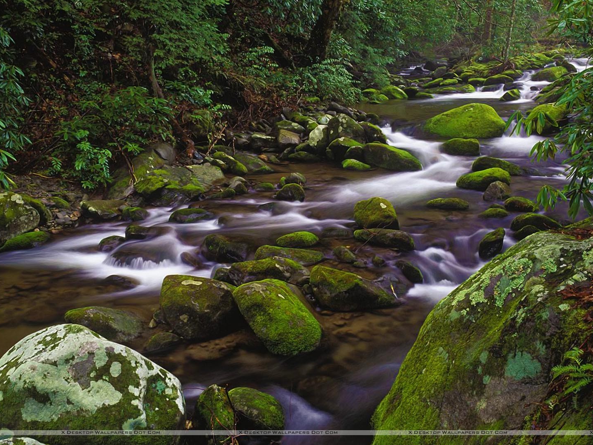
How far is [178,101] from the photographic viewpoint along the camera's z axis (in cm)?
1098

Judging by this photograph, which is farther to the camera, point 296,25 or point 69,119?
point 296,25

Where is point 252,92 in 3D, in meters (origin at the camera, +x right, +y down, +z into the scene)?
(-1.34, -3.97, 13.41)

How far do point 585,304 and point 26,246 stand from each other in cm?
755

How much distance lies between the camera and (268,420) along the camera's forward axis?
3.31m

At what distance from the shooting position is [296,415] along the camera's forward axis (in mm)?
3721

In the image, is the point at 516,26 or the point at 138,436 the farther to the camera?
the point at 516,26

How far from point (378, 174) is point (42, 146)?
7.41 meters

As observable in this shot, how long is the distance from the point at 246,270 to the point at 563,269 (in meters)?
3.85

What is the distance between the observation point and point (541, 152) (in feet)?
10.2

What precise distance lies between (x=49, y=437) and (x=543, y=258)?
2.90 metres

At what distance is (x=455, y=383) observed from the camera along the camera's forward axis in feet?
7.30

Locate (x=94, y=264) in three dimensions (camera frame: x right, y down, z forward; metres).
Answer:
(-3.07, 0.64, 6.66)

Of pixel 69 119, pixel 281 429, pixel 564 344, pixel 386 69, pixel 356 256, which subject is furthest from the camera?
pixel 386 69

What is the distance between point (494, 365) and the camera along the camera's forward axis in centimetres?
208

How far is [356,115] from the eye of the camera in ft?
48.9

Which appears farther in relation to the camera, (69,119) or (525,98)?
(525,98)

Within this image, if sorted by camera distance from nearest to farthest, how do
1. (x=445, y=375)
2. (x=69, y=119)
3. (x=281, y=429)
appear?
(x=445, y=375) < (x=281, y=429) < (x=69, y=119)

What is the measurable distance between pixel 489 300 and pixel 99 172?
27.8ft

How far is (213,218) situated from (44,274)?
9.55ft

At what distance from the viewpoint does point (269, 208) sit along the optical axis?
8513 mm

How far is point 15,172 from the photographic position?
340 inches

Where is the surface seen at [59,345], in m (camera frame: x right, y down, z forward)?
(-1.47, 0.76, 2.72)
